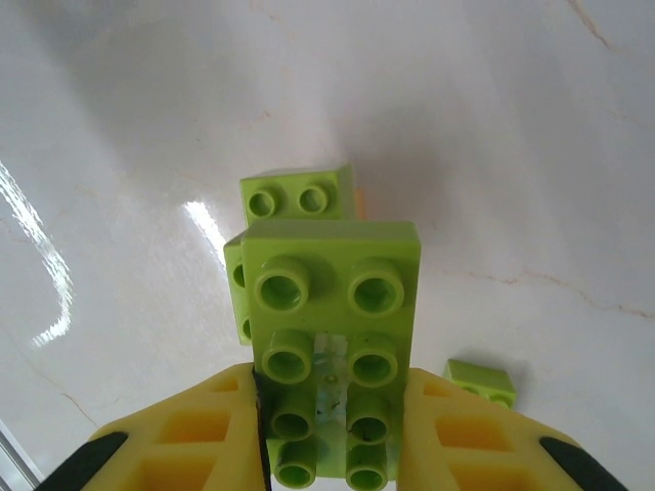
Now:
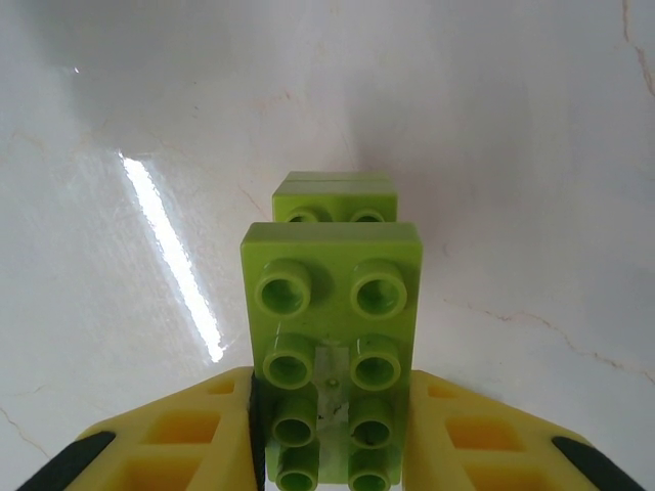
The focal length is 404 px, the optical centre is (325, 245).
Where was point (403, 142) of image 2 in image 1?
[372, 133]
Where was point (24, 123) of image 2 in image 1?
[80, 179]
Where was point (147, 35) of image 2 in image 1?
[156, 92]
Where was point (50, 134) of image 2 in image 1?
[99, 184]
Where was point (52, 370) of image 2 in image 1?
[124, 382]
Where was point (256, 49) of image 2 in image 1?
[236, 84]
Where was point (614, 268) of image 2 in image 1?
[611, 213]
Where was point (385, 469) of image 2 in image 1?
moved
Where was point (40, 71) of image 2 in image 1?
[87, 137]
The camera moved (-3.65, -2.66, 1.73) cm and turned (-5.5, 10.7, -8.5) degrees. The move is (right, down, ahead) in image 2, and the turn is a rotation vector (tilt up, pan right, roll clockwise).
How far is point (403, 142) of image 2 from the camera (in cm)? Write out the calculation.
In image 1: (372, 133)
Lens distortion: small
With the camera's turn undone = (372, 133) rotated by (5.5, -10.7, 8.5) degrees = (316, 94)
Shift in x = 316 - 403 = -87 px
Pixels from centre = 316 - 325 = -9 px
Depth = (focal length × move right - pixels from centre × move ahead) / shift = (404 × (-3.65) - (-9) × 1.73) / (-87) = (-1474.6 - (-15.57)) / (-87) = -1459.03 / (-87) = 16.8 cm
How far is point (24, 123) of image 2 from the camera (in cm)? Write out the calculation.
In image 1: (80, 179)
Lens distortion: small
With the camera's turn undone = (80, 179) rotated by (5.5, -10.7, 8.5) degrees = (-28, 77)
Shift in x = -28 - 24 = -52 px
Pixels from centre = -28 - 325 = -353 px
Depth = (focal length × move right - pixels from centre × move ahead) / shift = (404 × (-3.65) - (-353) × 1.73) / (-52) = (-1474.6 - (-610.69)) / (-52) = -863.91 / (-52) = 16.6 cm
